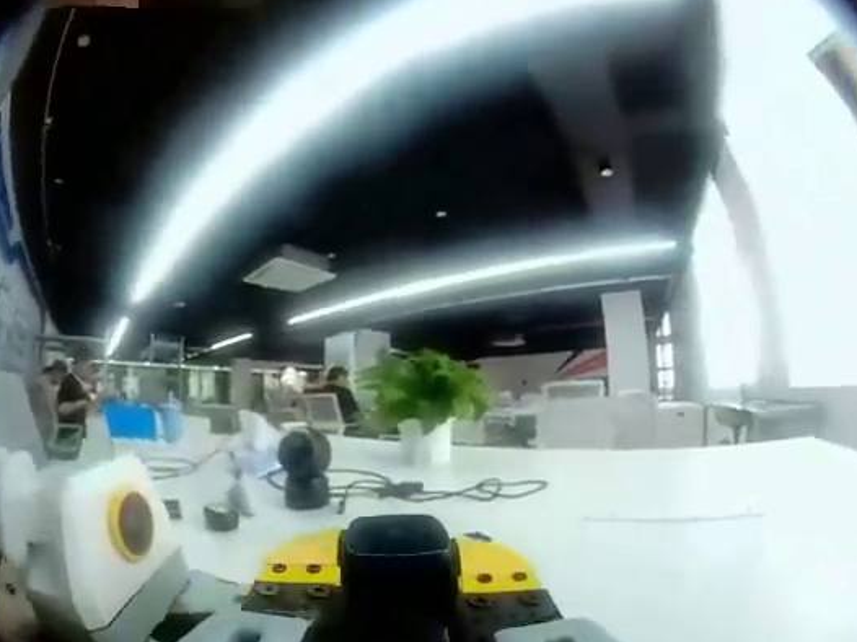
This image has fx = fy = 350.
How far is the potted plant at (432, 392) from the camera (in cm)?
90.9
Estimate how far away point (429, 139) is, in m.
1.974
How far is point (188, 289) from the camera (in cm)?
387.8
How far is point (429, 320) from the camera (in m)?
5.355
